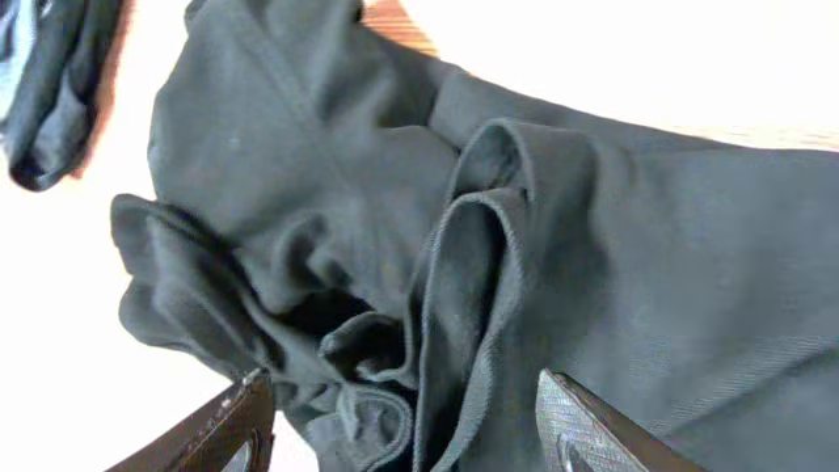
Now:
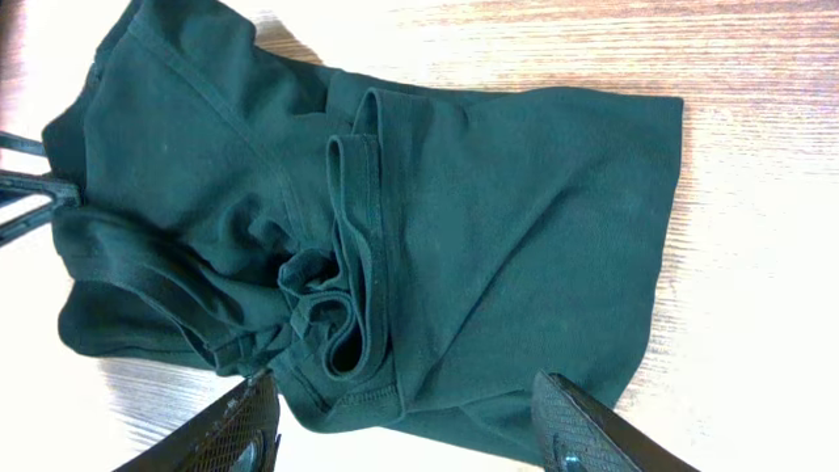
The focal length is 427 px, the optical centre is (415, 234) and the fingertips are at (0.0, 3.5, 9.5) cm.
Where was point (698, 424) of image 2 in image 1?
out of view
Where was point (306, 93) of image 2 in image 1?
[407, 95]
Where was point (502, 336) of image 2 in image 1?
out of view
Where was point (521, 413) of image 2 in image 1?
out of view
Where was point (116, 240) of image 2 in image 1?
[164, 246]
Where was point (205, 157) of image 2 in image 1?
[274, 161]
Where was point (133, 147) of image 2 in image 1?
[201, 134]
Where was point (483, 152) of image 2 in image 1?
[652, 230]
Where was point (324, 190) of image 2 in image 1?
[406, 234]
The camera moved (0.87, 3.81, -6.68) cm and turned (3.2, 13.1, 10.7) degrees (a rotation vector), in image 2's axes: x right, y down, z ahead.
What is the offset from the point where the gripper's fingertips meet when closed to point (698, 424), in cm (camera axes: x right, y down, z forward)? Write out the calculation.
Match in image 1: out of view, so can't triangulate
Depth ≈ 20.6 cm
Right of the camera ≈ 13.9 cm
Down from the camera ≈ 9.3 cm
From the fingertips = (right, down, depth) − fingertips = (13.9, 9.3, 20.6) − (0.0, 3.5, 9.5) = (13.9, 5.8, 11.1) cm
If I closed now, would that point be between the fingertips? no
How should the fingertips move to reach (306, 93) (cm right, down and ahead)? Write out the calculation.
Match in image 1: (407, 95)
Lens distortion: small
Corrected for the turn = (407, 95) rotated by (-3.2, -13.1, -10.7) degrees = (284, 129)
Disparity in y = 129 − 93 = 36 px
Pixels from centre = 129 − 234 = -105 px
Depth = (focal length × move down − pixels from centre × move ahead) ÷ disparity = (427 × 3.81 − (-105) × (-6.68)) ÷ 36 = (1626.87 − 701.4) ÷ 36 = 925.47 ÷ 36 = 25.7 cm
Right of the camera = (x − centre x) × depth ÷ focal length = (306 − 415) × 25.7 ÷ 427 = -6.6 cm
Down from the camera = (y − centre y) × depth ÷ focal length = (93 − 234) × 25.7 ÷ 427 = -8.5 cm
From the fingertips = (right, down, depth) − fingertips = (-6.6, -8.5, 25.7) − (0.0, 3.5, 9.5) = (-6.6, -12.0, 16.2) cm
If I closed now, would that point be between the fingertips? no
